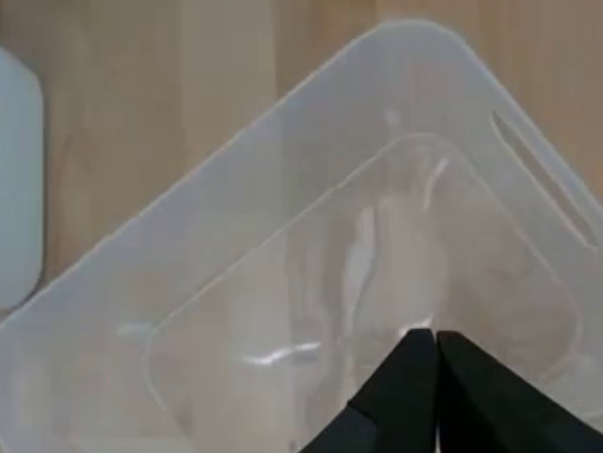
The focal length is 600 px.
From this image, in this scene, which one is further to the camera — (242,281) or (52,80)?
(52,80)

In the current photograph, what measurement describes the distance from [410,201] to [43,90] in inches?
7.55

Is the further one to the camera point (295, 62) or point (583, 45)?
point (295, 62)

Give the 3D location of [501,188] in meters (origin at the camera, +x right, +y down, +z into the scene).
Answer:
(0.087, -0.016, 0.251)

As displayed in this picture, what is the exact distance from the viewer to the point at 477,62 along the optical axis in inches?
10.31

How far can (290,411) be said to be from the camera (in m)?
0.264

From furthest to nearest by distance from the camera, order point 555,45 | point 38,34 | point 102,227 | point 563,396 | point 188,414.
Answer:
point 38,34
point 102,227
point 188,414
point 555,45
point 563,396

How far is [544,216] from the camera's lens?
0.803 feet

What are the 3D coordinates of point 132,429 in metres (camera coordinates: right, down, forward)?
(-0.077, 0.094, 0.283)

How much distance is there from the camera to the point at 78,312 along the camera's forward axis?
0.979 ft

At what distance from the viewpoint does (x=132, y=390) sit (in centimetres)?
28.6

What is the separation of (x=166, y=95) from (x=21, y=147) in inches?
2.71

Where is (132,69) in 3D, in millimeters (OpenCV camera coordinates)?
(-80, -75, 308)

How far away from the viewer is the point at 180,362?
0.281 meters

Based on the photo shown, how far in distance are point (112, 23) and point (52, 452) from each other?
0.681ft

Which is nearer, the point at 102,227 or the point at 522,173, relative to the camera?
the point at 522,173

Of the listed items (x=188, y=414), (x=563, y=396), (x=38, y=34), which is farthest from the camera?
(x=38, y=34)

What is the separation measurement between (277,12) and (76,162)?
0.121 metres

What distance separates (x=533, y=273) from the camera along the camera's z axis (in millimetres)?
243

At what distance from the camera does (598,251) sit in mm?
237

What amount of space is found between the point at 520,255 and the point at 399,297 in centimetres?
5.5

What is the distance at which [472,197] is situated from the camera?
0.254 meters
